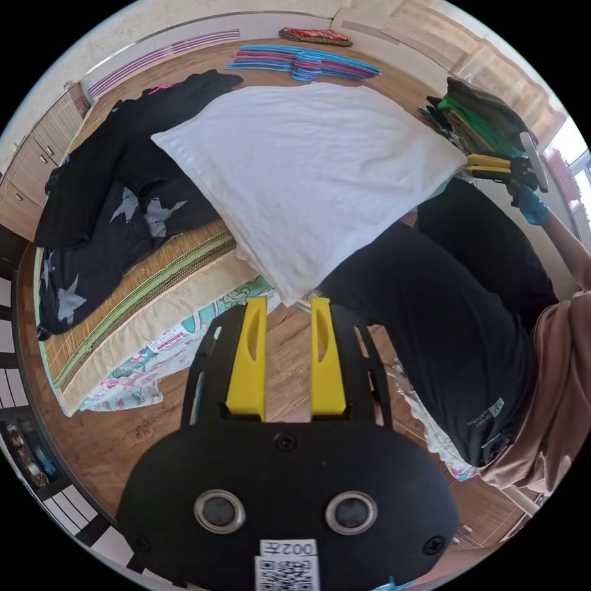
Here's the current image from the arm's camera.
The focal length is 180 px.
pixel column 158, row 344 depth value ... 184 mm
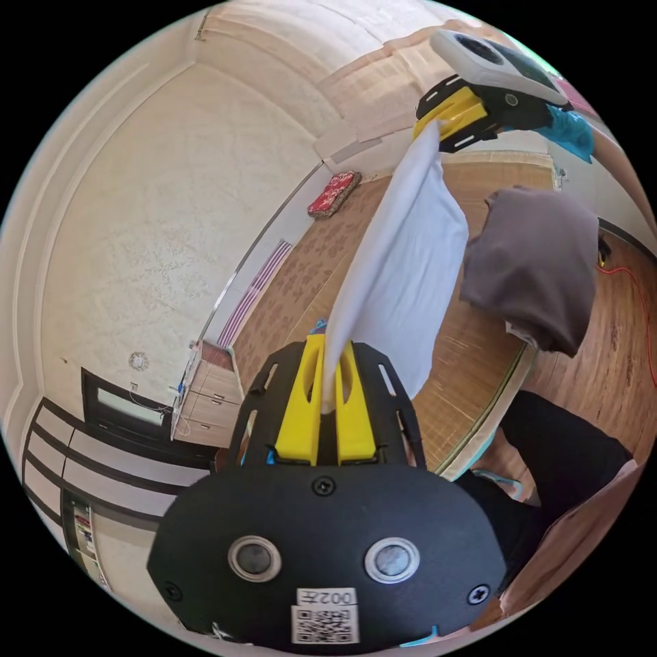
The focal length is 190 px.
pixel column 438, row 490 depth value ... 42 mm
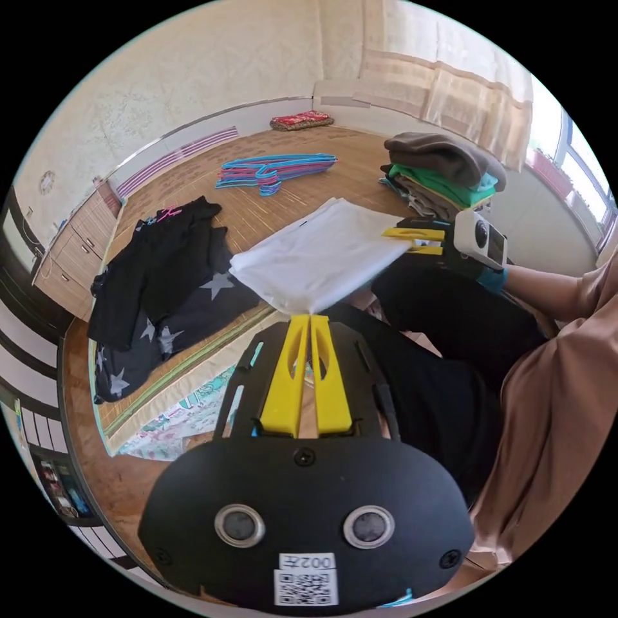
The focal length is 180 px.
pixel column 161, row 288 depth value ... 378 mm
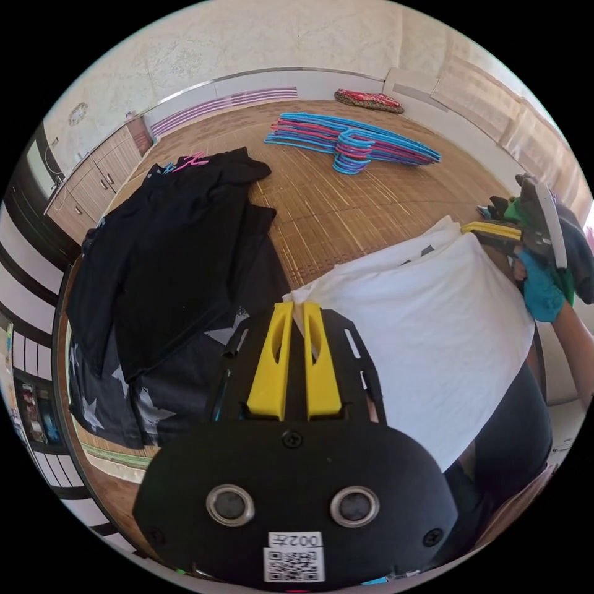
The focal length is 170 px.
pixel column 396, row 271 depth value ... 205 mm
